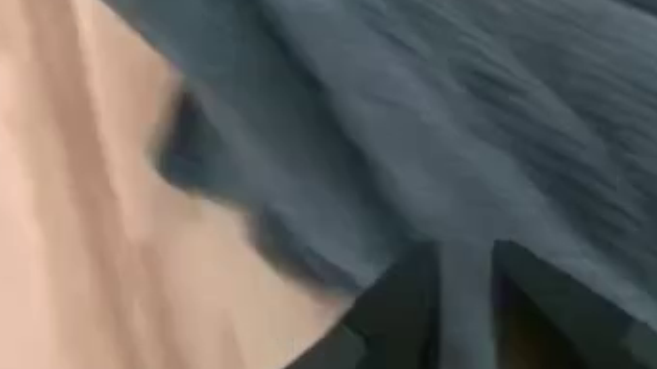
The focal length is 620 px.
distance camera the point at (72, 2)
Answer: 408 mm
what depth is the point at (39, 45) at
Answer: 398 mm
Which one's nearer, the point at (133, 106) or the point at (314, 337)?
Answer: the point at (314, 337)
i need the depth for the point at (139, 337)
Answer: 336 mm
distance from camera to the point at (56, 196)?
Answer: 364 mm
